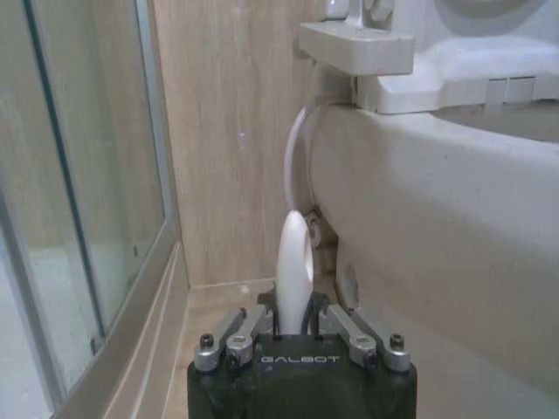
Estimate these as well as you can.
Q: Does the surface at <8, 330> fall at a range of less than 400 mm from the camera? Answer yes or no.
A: Yes
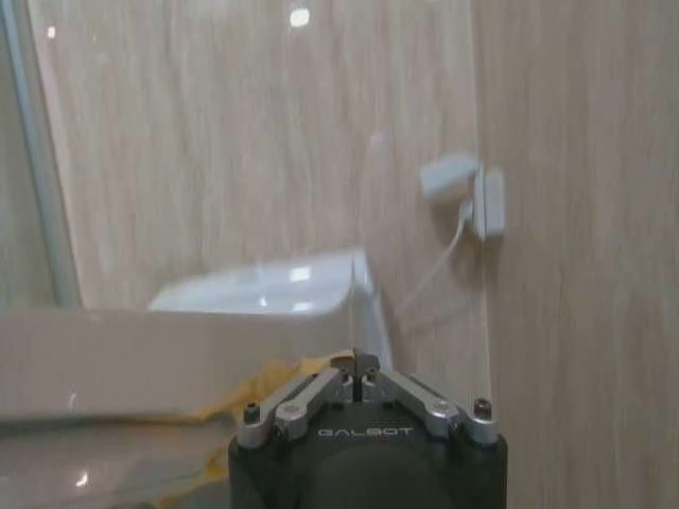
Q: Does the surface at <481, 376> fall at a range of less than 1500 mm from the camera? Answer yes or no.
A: Yes
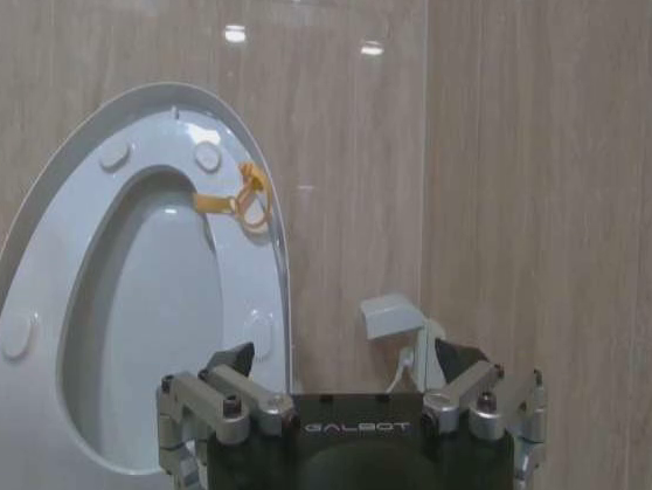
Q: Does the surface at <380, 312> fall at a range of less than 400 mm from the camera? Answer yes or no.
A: No
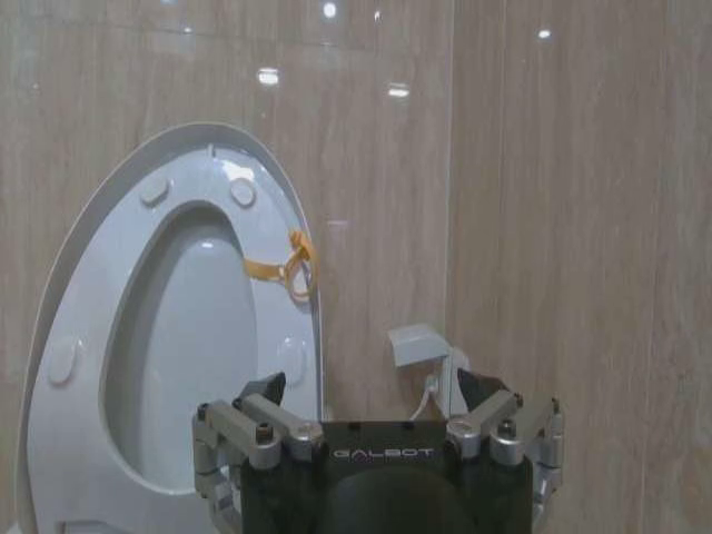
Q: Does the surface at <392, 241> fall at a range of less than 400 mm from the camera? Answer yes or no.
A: No
